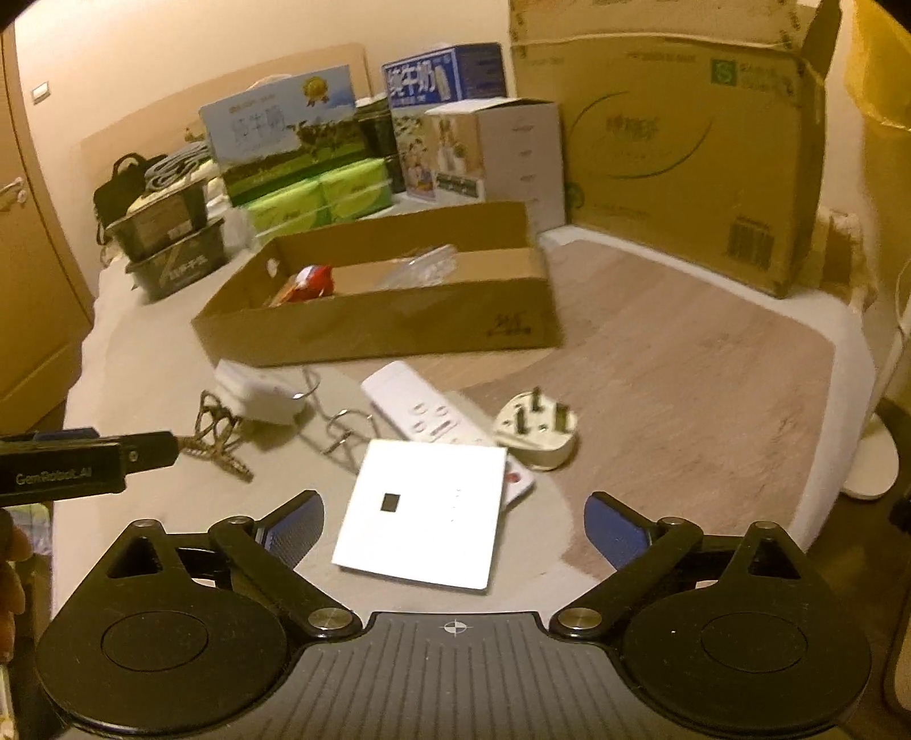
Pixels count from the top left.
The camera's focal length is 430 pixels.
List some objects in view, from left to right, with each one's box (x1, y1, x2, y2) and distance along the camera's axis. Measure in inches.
- black bag: [93, 153, 166, 245], 42.2 in
- black plastic container: [106, 180, 207, 262], 21.5 in
- black plastic container: [126, 219, 226, 300], 24.2 in
- large cardboard box: [192, 203, 561, 366], 12.5 in
- white power adapter: [215, 360, 310, 425], 10.8 in
- green tissue pack: [244, 158, 393, 239], 26.3 in
- red plastic package: [272, 265, 334, 306], 16.9 in
- white square panel: [332, 440, 507, 590], 9.1 in
- black plastic container: [355, 94, 405, 193], 27.3 in
- white remote control: [362, 361, 535, 508], 11.3 in
- blue milk carton box: [382, 43, 507, 200], 22.0 in
- large cardboard box: [424, 98, 565, 233], 17.4 in
- white power adapter: [493, 388, 577, 471], 10.2 in
- large cardboard box: [513, 0, 840, 296], 13.3 in

